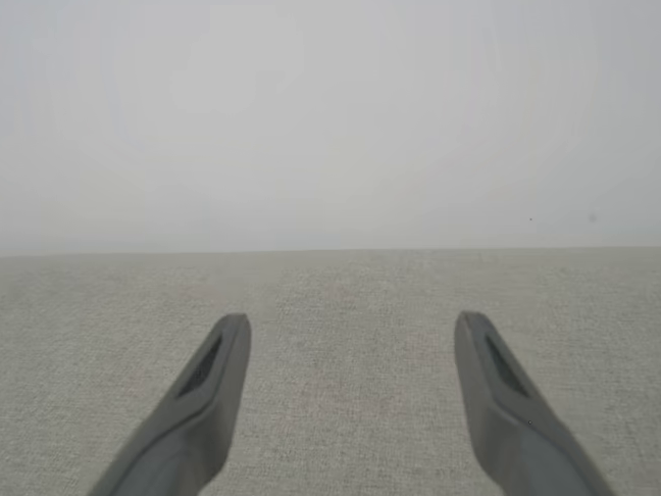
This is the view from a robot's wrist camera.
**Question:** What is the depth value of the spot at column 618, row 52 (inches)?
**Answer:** Maybe 18.7 in.

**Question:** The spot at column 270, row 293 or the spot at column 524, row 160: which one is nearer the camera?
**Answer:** The spot at column 270, row 293.

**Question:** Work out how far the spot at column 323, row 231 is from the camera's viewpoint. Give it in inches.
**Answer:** Looks like 23.4 in.

